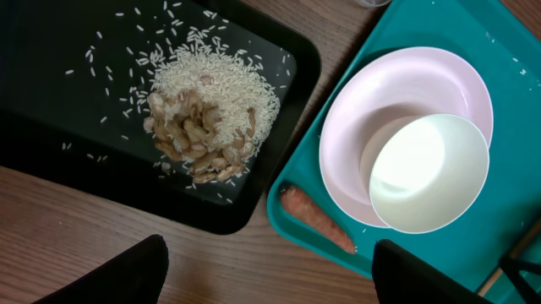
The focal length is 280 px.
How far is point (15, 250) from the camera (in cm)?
26.9
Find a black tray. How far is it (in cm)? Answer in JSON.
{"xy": [55, 105], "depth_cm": 23.4}
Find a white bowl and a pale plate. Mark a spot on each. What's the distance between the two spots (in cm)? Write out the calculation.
White bowl: pixel (431, 165), depth ≈ 29.4 cm
Pale plate: pixel (419, 81), depth ≈ 26.8 cm
Difference across the image ≈ 8.8 cm
Depth difference = 29.4 - 26.8 = 2.6 cm
Straight-line distance = √(difference across the image² + depth difference²) = √(8.8² + 2.6²) = 9.2 cm
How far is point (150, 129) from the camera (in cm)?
24.9
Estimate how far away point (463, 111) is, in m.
0.283
